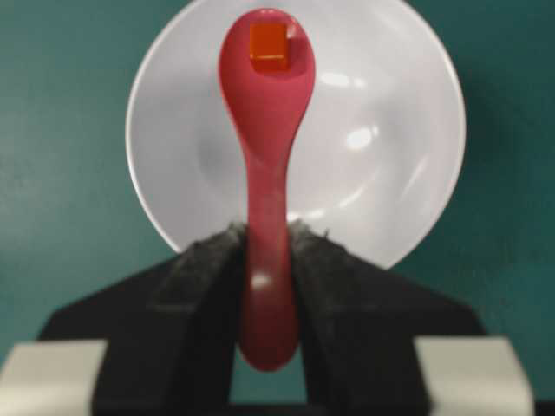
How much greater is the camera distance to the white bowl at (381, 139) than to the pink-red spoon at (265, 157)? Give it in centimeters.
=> 13.2 centimetres
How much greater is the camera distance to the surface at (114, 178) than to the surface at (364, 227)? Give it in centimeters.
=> 4.4 centimetres
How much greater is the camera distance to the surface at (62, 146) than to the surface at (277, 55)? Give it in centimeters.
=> 16.6 centimetres
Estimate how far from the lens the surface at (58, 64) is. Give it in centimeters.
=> 34.0 centimetres
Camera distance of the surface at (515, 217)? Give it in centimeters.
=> 30.2 centimetres
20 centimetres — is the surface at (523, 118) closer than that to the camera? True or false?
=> false
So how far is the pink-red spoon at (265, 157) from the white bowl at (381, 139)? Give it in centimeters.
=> 14.6 centimetres
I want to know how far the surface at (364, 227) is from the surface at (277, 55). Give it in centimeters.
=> 13.5 centimetres
